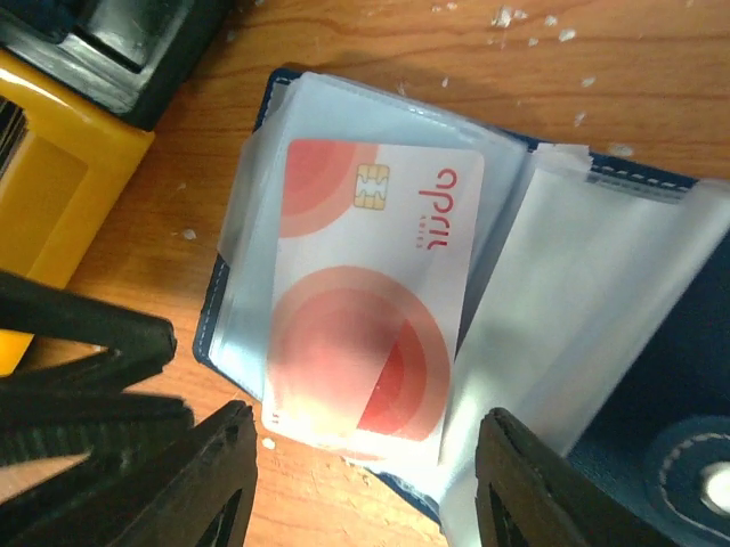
Estimate the true distance between the surface at (348, 403) and the surface at (363, 275). Tell me briefly. Answer: It's about 1.4 inches.
Please report the distance between the lens and the surface at (348, 403). Tell me briefly. Answer: Estimated at 4.7 inches.
What distance separates the surface at (208, 465) from the surface at (479, 324)? Tell me briefly. Answer: Straight line: 2.6 inches.
How much farther into the scene does the surface at (46, 275) lie than the surface at (363, 275)? Tell me briefly. Answer: Around 1.4 inches, I think.
distance camera the surface at (479, 324)
Tell me briefly. Answer: The camera is 4.2 inches from the surface at (479, 324).
what is distance of the surface at (71, 288) to the camera
Tell me briefly. Answer: About 7.8 inches from the camera.
I'd like the distance from the camera to the surface at (376, 267). Tell me briefly. Answer: About 4.5 inches.
